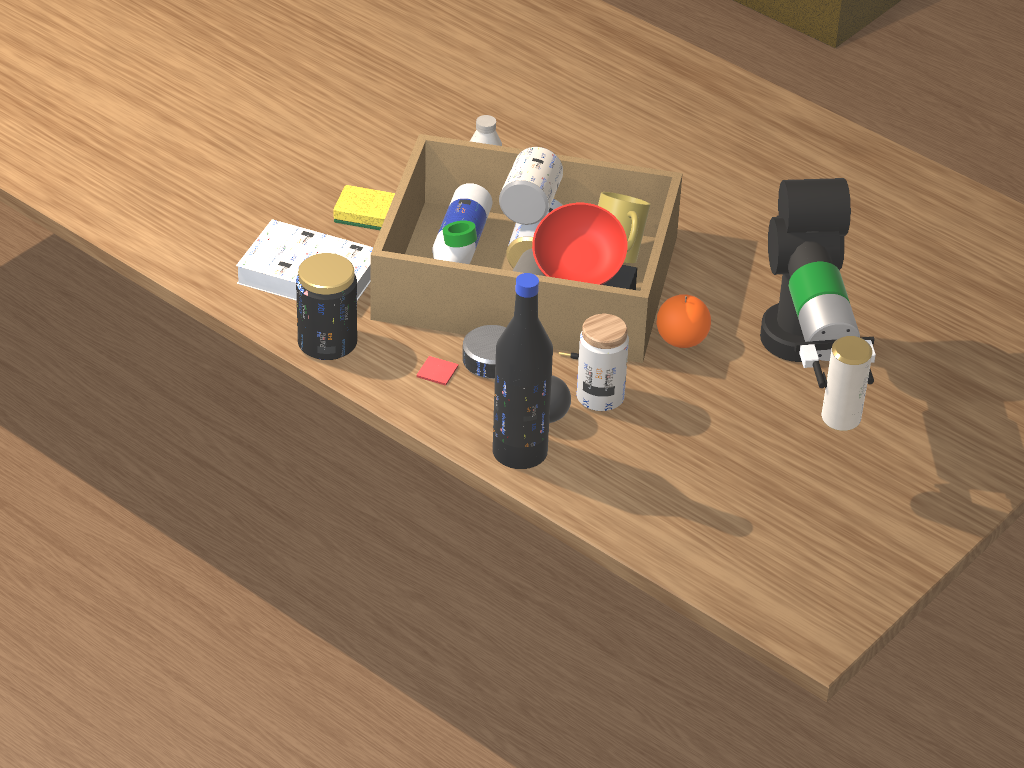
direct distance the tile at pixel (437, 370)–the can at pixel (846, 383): 0.62 m
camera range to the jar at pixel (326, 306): 3.87 m
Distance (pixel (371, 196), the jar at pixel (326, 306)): 0.37 m
